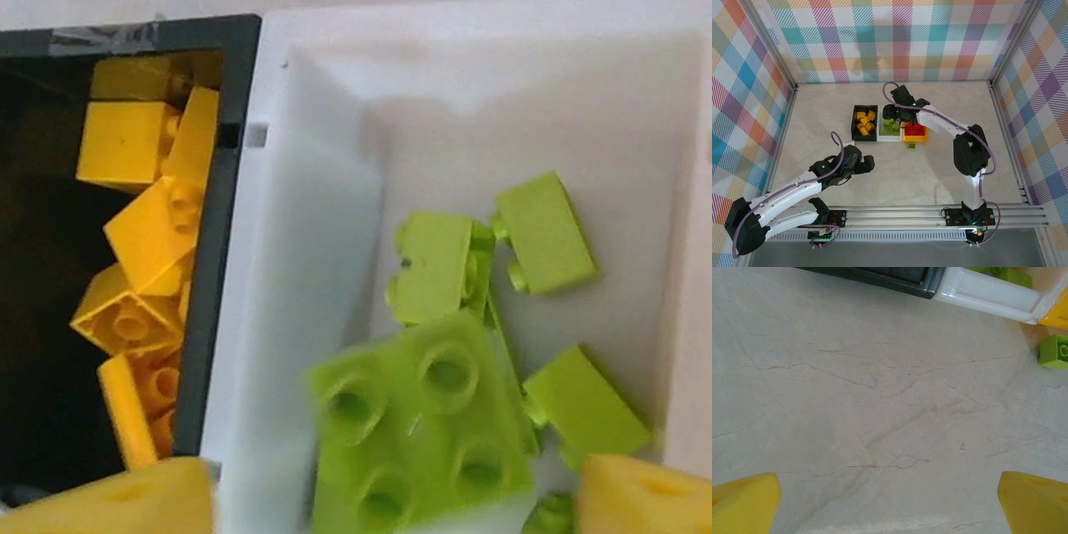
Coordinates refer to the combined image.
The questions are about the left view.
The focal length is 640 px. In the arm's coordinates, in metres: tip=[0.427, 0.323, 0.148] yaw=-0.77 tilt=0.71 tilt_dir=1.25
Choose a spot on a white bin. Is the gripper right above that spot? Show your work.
White bin: pixel (492, 20)
Spot straight below the gripper: (517, 422)
Gap right in the picture ≈ 0.007 m (as if seen from straight overhead; perspective puts the point's pixel left of the landing spot)
Gap up in the picture ≈ 0.097 m
Picture right, in the arm's axes = (cos(yaw), sin(yaw)) = (cos(-0.77), sin(-0.77)) = (0.718, -0.696)
Picture up, in the arm's axes = (-sin(yaw), cos(yaw)) = (0.696, 0.718)
Move = gap right * picture right + gap up * picture up = 0.007 * (0.718, -0.696) + 0.097 * (0.696, 0.718) = (0.073, 0.065) m
New position = tip + move = (0.427, 0.323) + (0.073, 0.065) = (0.500, 0.388) m
Length of the move = sqrt(0.073^2 + 0.065^2) = 0.098 m
Lined up (within 0.02 m)? 0.098 >= 0.02, so no
